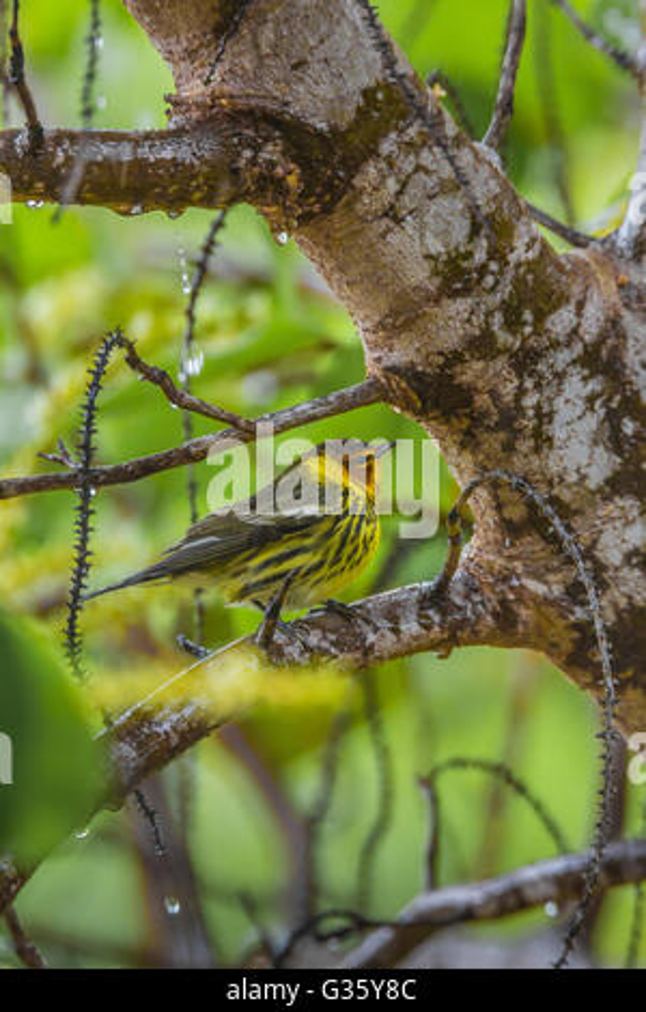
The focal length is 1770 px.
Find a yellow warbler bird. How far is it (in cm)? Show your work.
Pixel: (285, 535)
Opposite edges: (89, 597), (375, 492)
Size in the image = sqrt((375 - 89)^2 + (597 - 492)^2) = 305 px
Actual size ≈ 11.5 cm
Depth = focal length * actual size / size in the image = 1770 * 11.5 / 305 = 66.7 cm
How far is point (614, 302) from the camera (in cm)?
52.1
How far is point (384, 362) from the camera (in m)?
0.506
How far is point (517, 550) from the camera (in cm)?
52.7
